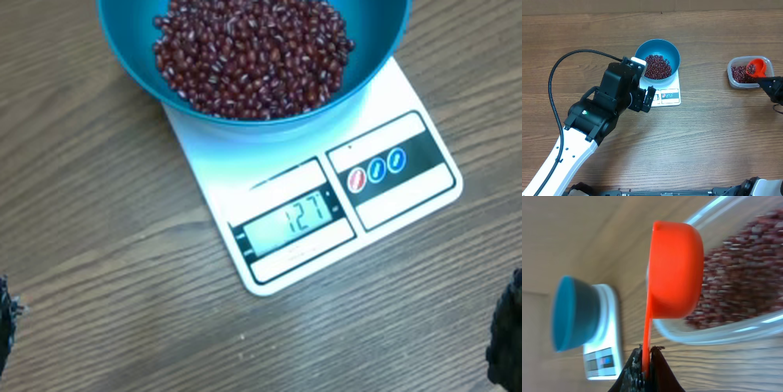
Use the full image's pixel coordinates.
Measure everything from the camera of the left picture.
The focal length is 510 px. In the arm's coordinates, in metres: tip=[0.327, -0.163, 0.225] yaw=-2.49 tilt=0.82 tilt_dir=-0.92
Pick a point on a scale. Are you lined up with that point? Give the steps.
Scale: at (385, 219)
Going straight down, the gripper lands at: (257, 312)
Error right in the image ≈ 0.079 m
Error up in the image ≈ 0.056 m
Image right, in the arm's axes = (cos(yaw), sin(yaw)) = (cos(-2.49), sin(-2.49)) = (-0.795, -0.606)
Image up, in the arm's axes = (-sin(yaw), cos(yaw)) = (0.606, -0.795)
Move = error right × image right + error up × image up = 0.079 × (-0.795, -0.606) + 0.056 × (0.606, -0.795) = (-0.029, -0.092) m
New position = tip + move = (0.327, -0.163) + (-0.029, -0.092) = (0.298, -0.255) m
Length of the move = √((-0.029)² + (-0.092)²) = 0.096 m
Lined up (within 0.02 m)? 0.096 ≥ 0.02, so no
